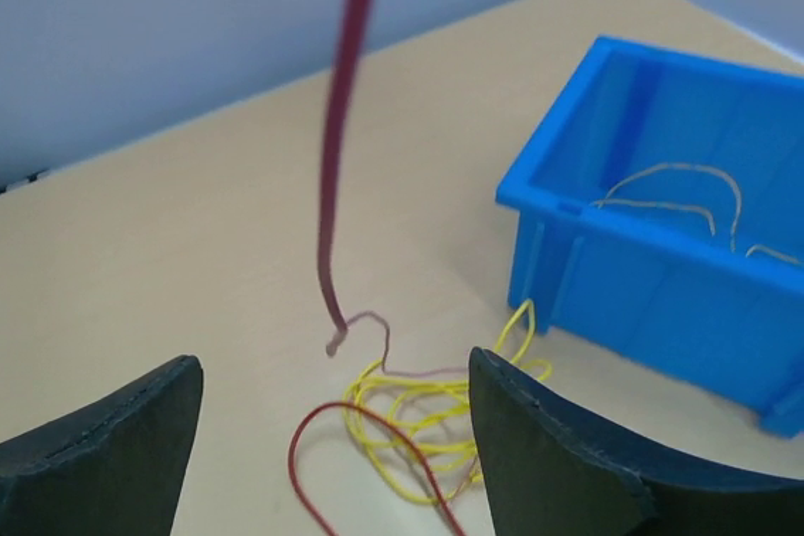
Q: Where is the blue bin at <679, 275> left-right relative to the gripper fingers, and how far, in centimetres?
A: right 15.9 centimetres
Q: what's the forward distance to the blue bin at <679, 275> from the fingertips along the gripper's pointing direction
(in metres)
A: approximately 0.091 metres
